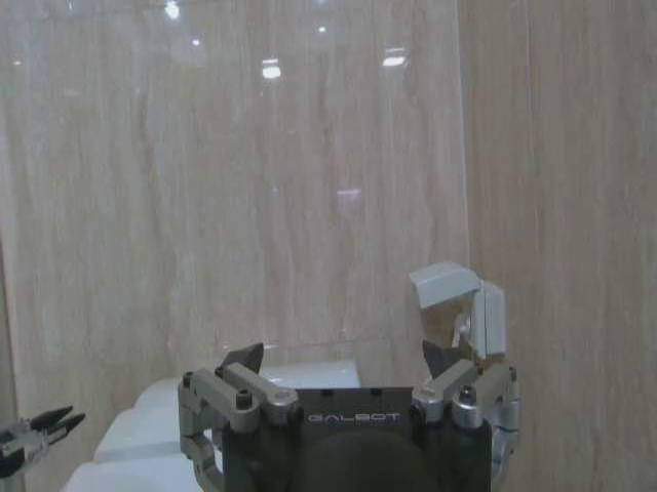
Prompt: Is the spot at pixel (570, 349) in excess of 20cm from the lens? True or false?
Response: true

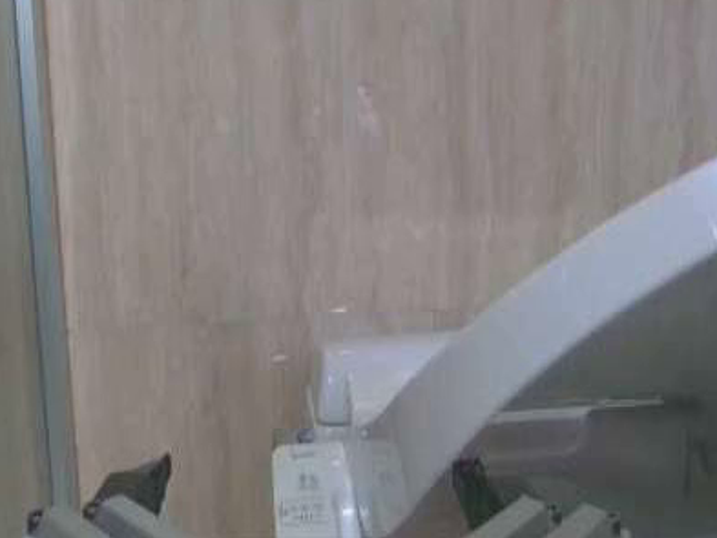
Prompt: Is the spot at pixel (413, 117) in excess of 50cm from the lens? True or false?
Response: true

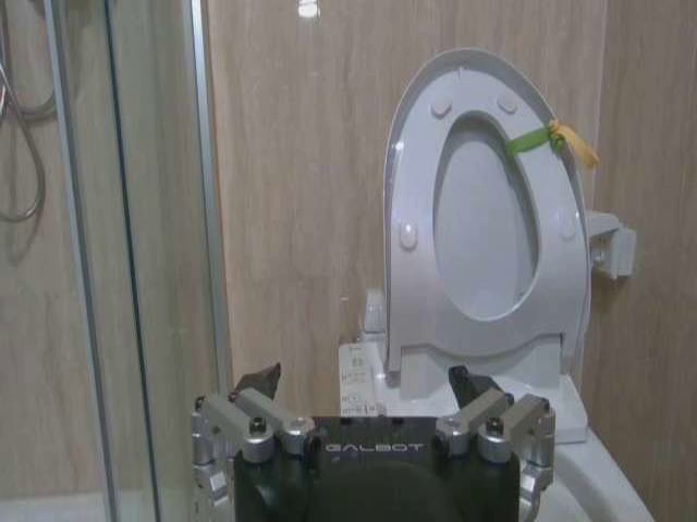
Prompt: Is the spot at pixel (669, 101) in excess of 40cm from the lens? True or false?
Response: true

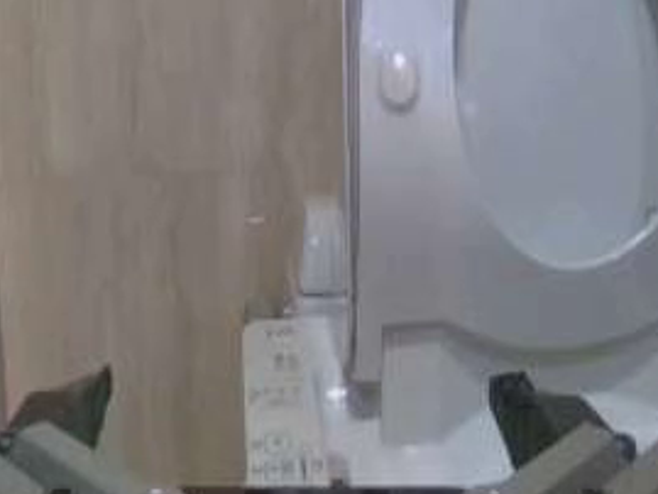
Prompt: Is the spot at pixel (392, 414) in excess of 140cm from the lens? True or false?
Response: false

